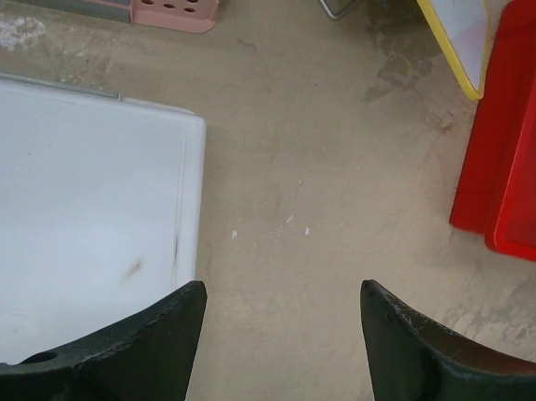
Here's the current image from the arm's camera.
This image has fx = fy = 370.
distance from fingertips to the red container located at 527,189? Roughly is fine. Approx. 44 centimetres
